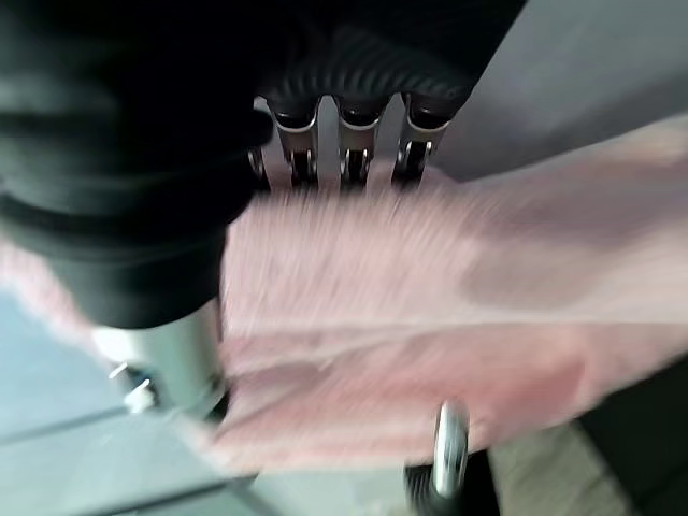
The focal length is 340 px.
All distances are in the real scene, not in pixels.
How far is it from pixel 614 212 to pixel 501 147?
0.07 m

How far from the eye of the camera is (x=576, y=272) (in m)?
0.16

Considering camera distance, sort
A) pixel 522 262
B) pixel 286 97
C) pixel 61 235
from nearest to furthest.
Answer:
pixel 61 235 → pixel 286 97 → pixel 522 262

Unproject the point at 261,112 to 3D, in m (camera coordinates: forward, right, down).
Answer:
(0.062, -0.012, -0.030)

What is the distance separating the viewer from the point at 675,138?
0.546 feet

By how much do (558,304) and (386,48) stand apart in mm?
152

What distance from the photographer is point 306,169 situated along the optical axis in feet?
0.44

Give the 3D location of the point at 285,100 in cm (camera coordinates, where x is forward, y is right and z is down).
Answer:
(7.9, -1.0, -4.0)

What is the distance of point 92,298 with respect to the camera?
63 millimetres

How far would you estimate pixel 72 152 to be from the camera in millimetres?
45

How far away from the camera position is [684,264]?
156mm

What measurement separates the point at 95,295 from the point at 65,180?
2.3 centimetres

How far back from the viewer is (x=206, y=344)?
0.09 m

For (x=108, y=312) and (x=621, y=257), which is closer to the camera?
(x=108, y=312)

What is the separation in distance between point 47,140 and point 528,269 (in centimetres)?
16.7

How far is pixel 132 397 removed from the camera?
0.314 ft

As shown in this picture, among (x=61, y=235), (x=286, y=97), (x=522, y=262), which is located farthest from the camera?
(x=522, y=262)

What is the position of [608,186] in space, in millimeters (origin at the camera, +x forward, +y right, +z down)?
(160, 133, -41)

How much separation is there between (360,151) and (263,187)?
0.04 m

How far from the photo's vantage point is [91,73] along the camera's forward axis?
0.04m

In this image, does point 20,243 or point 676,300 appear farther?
point 676,300

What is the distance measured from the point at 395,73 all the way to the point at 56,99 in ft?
0.20
